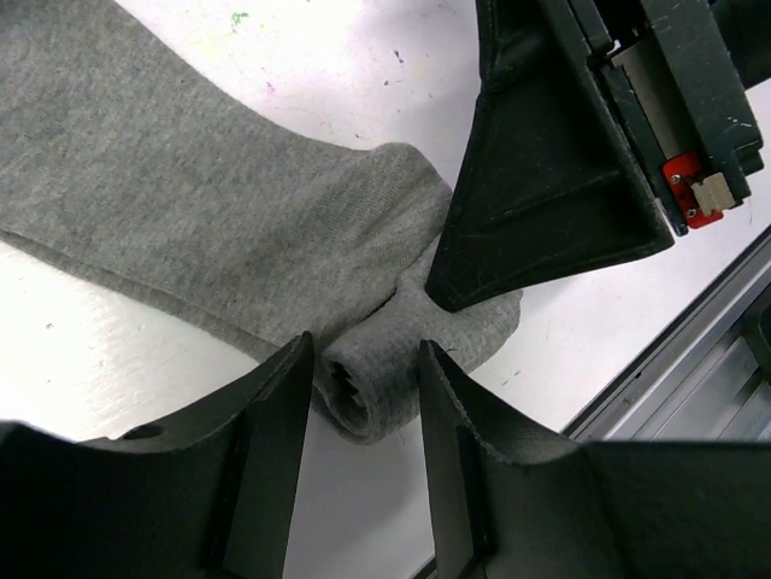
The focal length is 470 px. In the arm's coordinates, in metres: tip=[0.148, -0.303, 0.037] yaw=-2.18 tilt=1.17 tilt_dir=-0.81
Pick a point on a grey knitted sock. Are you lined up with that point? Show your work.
Grey knitted sock: at (266, 234)
Going straight down, the gripper lands at: (363, 349)
Error right in the image ≈ -0.029 m
Error up in the image ≈ 0.041 m
Image right, in the arm's axes = (cos(yaw), sin(yaw)) = (cos(-2.18), sin(-2.18)) = (-0.572, -0.820)
Image up, in the arm's axes = (-sin(yaw), cos(yaw)) = (0.820, -0.572)
Move = error right × image right + error up × image up = -0.029 × (-0.572, -0.820) + 0.041 × (0.820, -0.572) = (0.050, 0.000) m
Goal = tip + move = (0.148, -0.303) + (0.050, 0.000) = (0.198, -0.303) m
Distance to move = √(0.050² + 0.000²) = 0.050 m
Lined up (within 0.02 m)? 0.050 ≥ 0.02, so no
